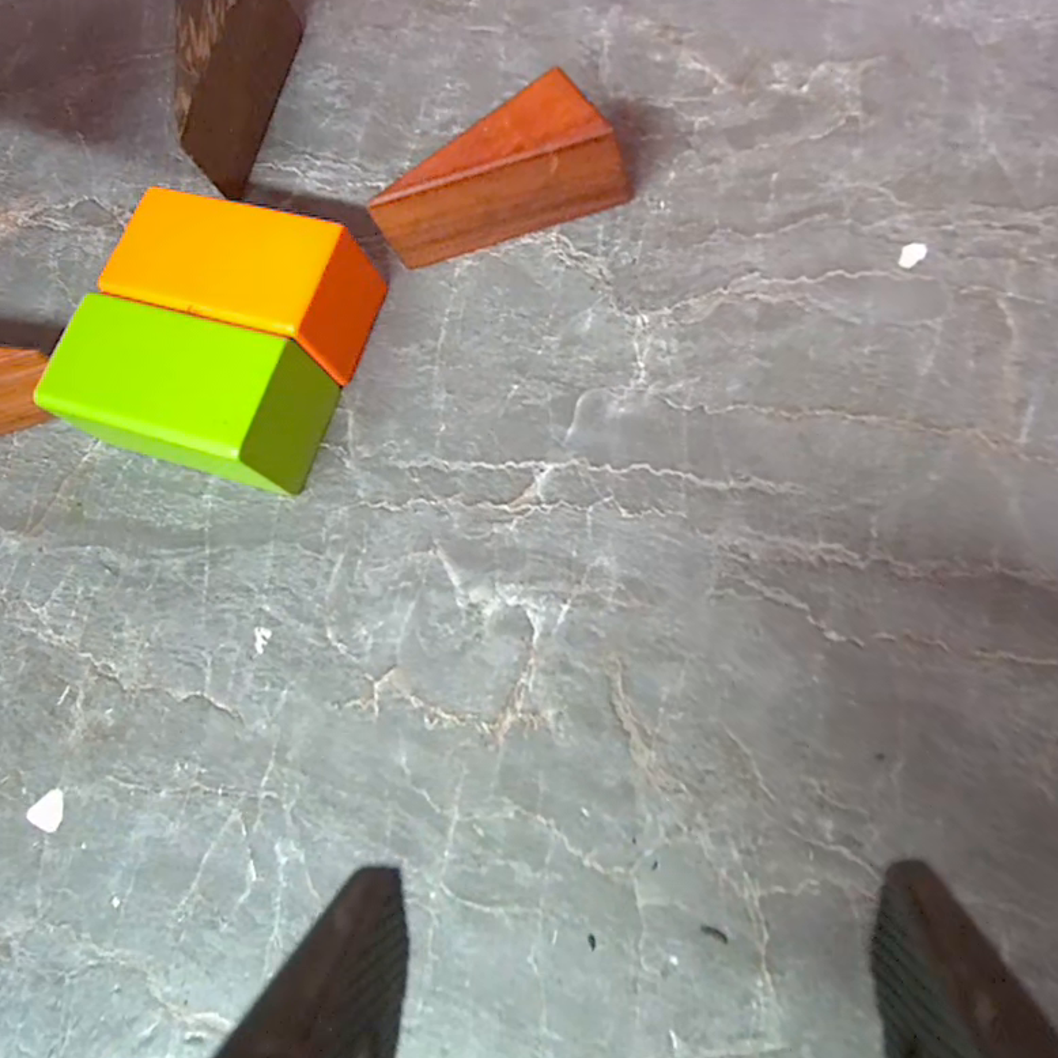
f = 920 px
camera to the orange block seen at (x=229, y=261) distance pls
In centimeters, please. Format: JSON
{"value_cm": 22.7}
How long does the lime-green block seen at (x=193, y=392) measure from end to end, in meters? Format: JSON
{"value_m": 0.067}
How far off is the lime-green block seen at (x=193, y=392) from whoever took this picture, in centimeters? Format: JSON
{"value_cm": 21.5}
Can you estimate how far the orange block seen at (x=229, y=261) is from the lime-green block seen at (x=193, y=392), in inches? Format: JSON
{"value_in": 1.3}
